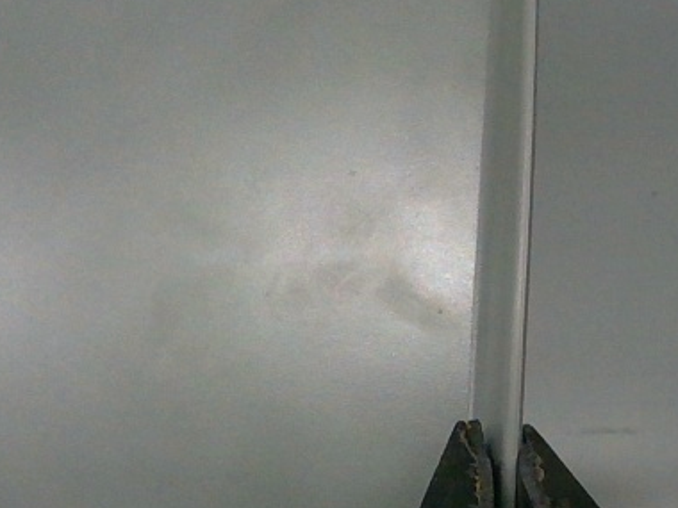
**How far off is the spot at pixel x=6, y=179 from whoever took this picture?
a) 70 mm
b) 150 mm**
b

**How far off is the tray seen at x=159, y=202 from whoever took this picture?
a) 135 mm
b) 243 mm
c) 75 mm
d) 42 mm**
a

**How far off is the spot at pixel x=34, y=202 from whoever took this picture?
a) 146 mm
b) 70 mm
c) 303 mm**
a

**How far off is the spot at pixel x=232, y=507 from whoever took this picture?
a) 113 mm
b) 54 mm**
a

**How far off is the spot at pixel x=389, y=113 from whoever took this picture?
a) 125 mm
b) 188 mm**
a

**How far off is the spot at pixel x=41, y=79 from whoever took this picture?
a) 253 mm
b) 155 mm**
b

